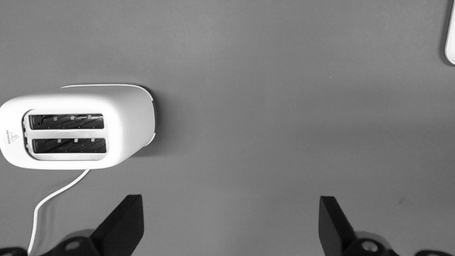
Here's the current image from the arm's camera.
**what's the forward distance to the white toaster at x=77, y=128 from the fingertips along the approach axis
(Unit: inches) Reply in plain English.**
13.6 in.

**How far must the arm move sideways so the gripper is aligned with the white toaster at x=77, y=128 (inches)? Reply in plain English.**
Estimate: 11.3 in left.

